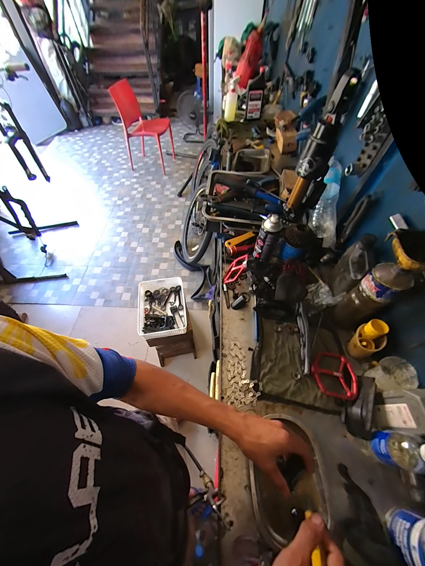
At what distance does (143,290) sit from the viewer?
1187 millimetres

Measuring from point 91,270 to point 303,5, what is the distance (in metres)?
2.191

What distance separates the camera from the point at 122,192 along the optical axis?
250.9 cm

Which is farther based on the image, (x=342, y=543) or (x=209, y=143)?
(x=209, y=143)

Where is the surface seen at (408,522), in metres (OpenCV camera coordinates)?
(0.354, 0.439, 0.383)

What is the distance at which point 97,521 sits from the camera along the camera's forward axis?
0.178 meters

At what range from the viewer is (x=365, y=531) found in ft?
1.272

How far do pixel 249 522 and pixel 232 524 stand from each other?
3.4 centimetres

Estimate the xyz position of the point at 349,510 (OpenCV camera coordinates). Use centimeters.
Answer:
(27.2, 45.9, 41.6)

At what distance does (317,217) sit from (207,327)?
104.0cm

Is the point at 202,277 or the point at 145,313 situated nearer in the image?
the point at 145,313

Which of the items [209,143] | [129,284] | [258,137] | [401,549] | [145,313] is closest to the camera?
[401,549]

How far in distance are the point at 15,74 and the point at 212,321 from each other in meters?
2.027

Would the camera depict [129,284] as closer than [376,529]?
No

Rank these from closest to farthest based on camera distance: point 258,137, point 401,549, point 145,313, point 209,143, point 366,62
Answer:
point 401,549 → point 366,62 → point 145,313 → point 258,137 → point 209,143

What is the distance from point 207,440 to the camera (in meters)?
1.125

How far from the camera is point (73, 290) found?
166.8cm

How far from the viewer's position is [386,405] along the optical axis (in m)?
0.474

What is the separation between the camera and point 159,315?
111.0cm

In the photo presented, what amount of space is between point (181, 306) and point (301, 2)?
1.793 metres

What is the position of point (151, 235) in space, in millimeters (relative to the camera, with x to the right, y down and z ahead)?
(-630, -478, 2116)

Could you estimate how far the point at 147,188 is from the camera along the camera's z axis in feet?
8.372

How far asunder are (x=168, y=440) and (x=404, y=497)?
0.518 metres
